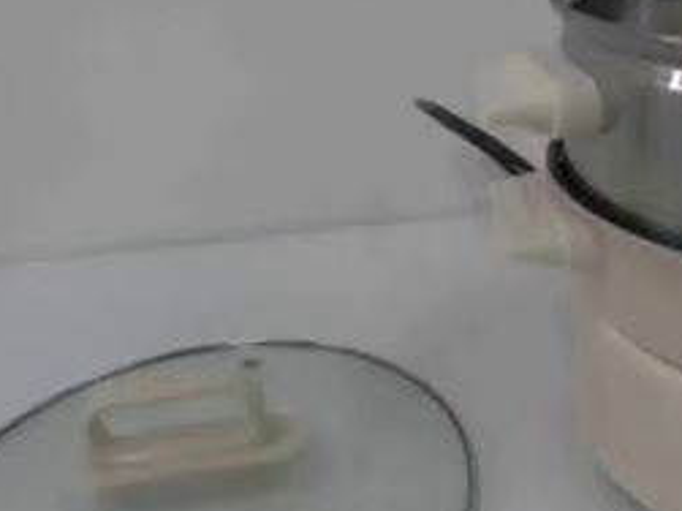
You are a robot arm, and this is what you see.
- From the camera's point of view, is the surface at (501, 44) or the surface at (612, 449) farther away? Tell me briefly.
- Looks like the surface at (501, 44).
- Checking: how far is the surface at (357, 444) from my camera right now? A rough figure will do. Tell me briefly.
- 0.47 m, roughly.
- Depth reading at the surface at (379, 118)? A rough figure will do. Tell me briefly.
- 0.69 m from the camera.
- How far away does the surface at (294, 93) sit from the point where this was shot? A rough figure will do. Tell me briefly.
- Maybe 0.68 m.
- Checking: how far is the surface at (96, 42) from my camera right now? A rough figure will do. Tell me briefly.
- 0.67 m, roughly.
- Tell me the distance from the camera to the surface at (300, 316). A rough figure will do. Tell me briefly.
- Maybe 0.60 m.
